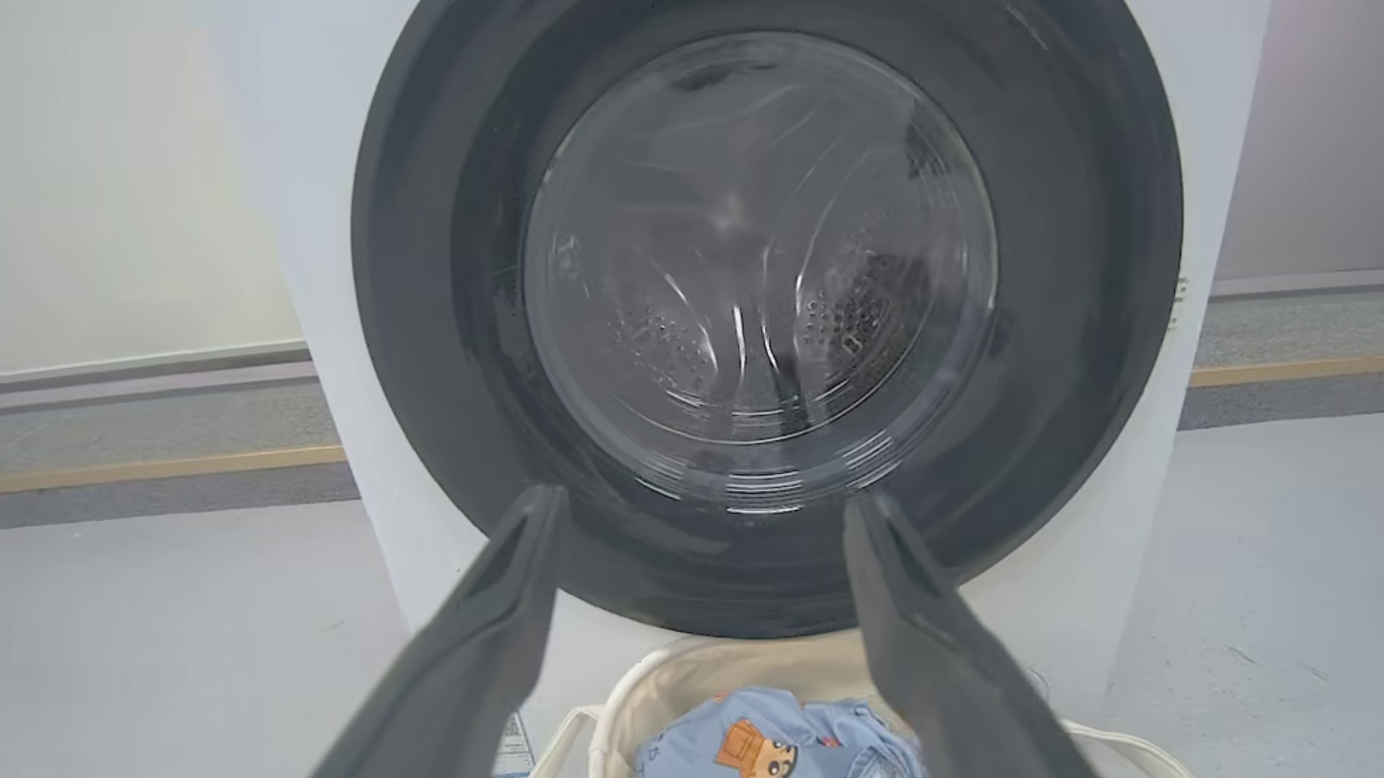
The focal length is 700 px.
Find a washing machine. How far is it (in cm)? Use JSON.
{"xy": [748, 203], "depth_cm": 44.5}
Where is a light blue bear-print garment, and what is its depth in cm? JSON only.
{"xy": [767, 764], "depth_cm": 44.4}
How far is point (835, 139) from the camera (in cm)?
41.9
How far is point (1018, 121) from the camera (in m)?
0.38
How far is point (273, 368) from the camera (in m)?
1.25
